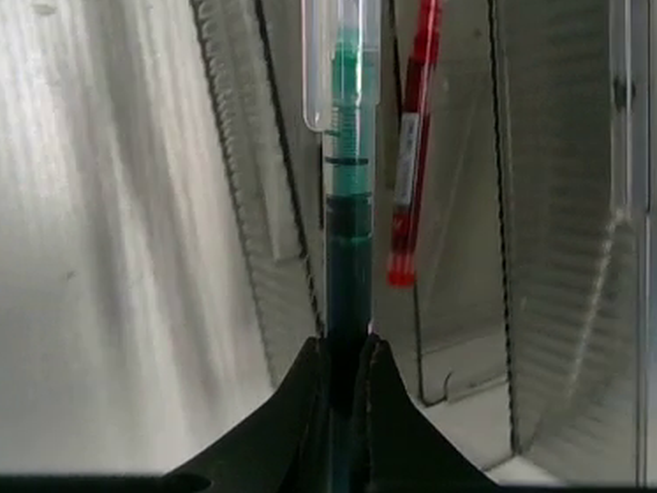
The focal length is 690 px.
Query: Along the viewing direction, how far away is the spot at (6,412)? (in inches)
Result: 9.8
Query: Camera distance of the green pen located at (342,57)? (in inches)
Result: 4.8
Query: The spot at (148,34) and the spot at (303,379): which one is nearer to the camera?
Result: spot at (303,379)
Query: 20 in: is the spot at (127,95) farther than that from the camera?
Result: no
Query: Please tell me the depth of the spot at (66,275) as seen from the camera. (in inches)
Result: 9.9
Query: Out of the spot at (60,94) and the spot at (361,228), which is closer in?
Result: spot at (361,228)
Query: The spot at (148,34) and the green pen located at (342,57): distance? (in inches)
Result: 6.0
Query: how far away is the spot at (303,379) from the spot at (60,94)
(in inches)
Result: 6.7
